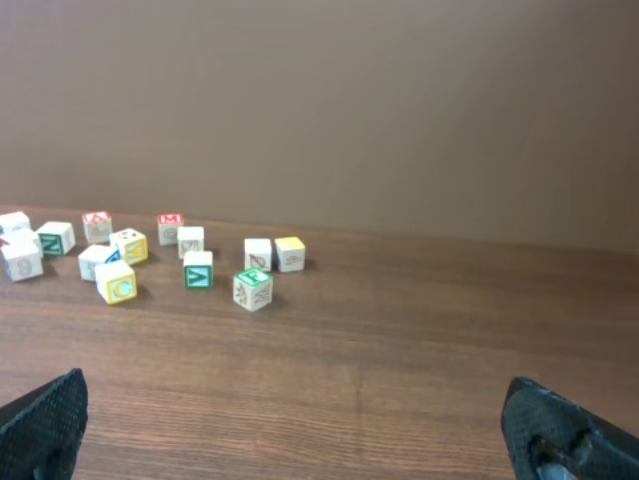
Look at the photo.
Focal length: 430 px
Query: From where the camera stands, is the spot at pixel x=551, y=104 or the spot at pixel x=571, y=450 closer?
Result: the spot at pixel x=571, y=450
Query: Checking: how far is the spot at pixel x=514, y=115 from my camera right now? In centimeters, please. Roughly is fine.
Result: around 59 centimeters
Query: Range to the spot at pixel x=400, y=276? In centimeters, please. Roughly is fine.
Result: around 53 centimeters
Query: Can you tell if the spot at pixel x=557, y=207 is more than 30 centimeters away from the camera? Write 1 for yes and 0 for no.
Result: 1
